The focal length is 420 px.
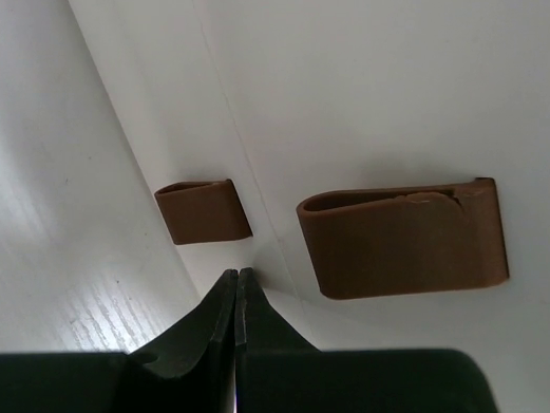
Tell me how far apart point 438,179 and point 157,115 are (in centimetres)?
10.0

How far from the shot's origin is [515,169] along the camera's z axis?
0.068 metres

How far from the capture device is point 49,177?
0.153m

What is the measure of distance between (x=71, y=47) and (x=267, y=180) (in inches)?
4.05

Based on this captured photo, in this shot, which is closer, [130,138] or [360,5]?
[360,5]

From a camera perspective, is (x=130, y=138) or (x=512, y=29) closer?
(x=512, y=29)

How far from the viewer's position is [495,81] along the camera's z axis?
0.064 meters

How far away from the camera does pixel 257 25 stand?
0.094m

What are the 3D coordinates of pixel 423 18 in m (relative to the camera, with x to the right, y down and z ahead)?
(0.023, -0.029, 0.067)

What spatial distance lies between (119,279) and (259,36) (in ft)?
0.400

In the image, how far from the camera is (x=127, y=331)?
0.176 m

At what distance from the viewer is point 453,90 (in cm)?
6.9

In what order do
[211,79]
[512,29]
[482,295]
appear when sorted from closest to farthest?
[512,29] → [482,295] → [211,79]

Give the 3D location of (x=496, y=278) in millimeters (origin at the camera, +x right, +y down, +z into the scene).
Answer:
(39, 13, 75)

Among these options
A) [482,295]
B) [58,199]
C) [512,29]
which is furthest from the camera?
[58,199]

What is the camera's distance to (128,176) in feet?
0.571

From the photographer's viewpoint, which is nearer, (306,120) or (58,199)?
(306,120)

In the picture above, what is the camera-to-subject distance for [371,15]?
7.3 centimetres

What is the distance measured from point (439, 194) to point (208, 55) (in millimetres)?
71

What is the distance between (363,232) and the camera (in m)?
0.079

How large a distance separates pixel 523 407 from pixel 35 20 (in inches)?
7.40

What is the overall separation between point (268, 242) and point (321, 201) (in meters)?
0.043

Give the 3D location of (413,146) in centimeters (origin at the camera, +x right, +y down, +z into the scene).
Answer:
(2.5, -1.1, 7.8)
